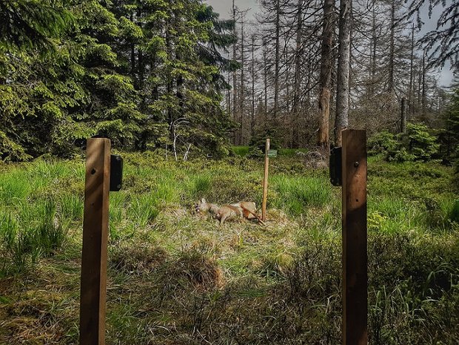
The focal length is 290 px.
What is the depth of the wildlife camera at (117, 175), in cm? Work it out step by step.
Edge pixels: (116, 154), (116, 191)
Physical size ≈ 19.1 cm
Apparent size = 191 - 154 = 37 px
Distance from the camera = focal length * physical size / apparent size = 290 * 19.1 / 37 = 149.7 cm
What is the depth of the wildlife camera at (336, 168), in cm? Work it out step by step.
Edge pixels: (335, 147), (335, 186)
Physical size ≈ 20.9 cm
Apparent size = 186 - 147 = 39 px
Distance from the camera = focal length * physical size / apparent size = 290 * 20.9 / 39 = 155.4 cm
